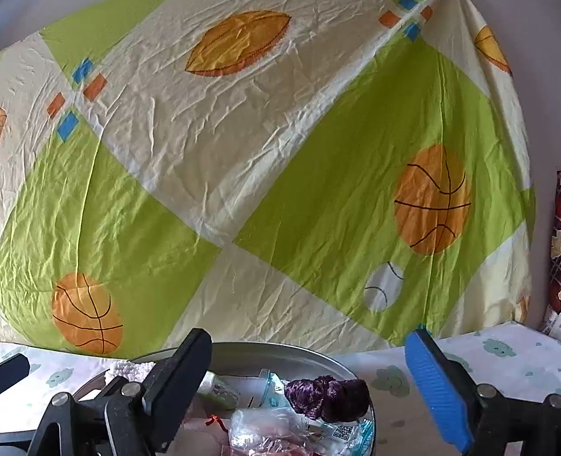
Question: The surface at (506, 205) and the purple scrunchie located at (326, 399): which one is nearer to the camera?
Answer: the purple scrunchie located at (326, 399)

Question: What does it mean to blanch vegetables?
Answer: Boil briefly, then cool quickly

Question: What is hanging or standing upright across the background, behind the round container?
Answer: A patterned cloth

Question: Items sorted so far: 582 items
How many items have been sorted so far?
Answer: So far, 582 items have been sorted.

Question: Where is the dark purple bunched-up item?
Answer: In the round container

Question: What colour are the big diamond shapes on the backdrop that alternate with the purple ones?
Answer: Cream

